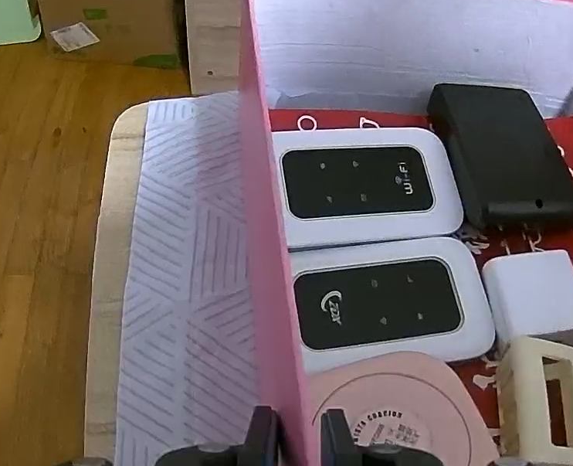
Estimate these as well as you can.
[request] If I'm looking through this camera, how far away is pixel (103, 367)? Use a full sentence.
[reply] The depth at pixel (103, 367) is 24.5cm.
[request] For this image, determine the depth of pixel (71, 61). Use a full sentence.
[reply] The depth at pixel (71, 61) is 132.4cm.
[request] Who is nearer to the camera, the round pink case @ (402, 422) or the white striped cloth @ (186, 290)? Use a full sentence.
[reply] In this photo, of the round pink case @ (402, 422) and the white striped cloth @ (186, 290), the one closer to the camera is the round pink case.
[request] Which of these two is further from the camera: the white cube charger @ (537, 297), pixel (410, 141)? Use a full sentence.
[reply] Given the white cube charger @ (537, 297) and pixel (410, 141), the farther one from the lens is pixel (410, 141).
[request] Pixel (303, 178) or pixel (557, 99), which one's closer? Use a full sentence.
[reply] Comparing pixel (557, 99) with pixel (303, 178), the nearer to the camera is pixel (303, 178).
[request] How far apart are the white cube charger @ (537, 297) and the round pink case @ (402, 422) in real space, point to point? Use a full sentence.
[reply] From the white cube charger @ (537, 297) to the round pink case @ (402, 422) it is 8.5cm.
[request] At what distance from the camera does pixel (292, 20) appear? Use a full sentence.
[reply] The distance from the camera to pixel (292, 20) comes out to 26.0cm.
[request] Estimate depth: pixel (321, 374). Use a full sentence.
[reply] Judging by eye, pixel (321, 374) is 19.9cm from the camera.
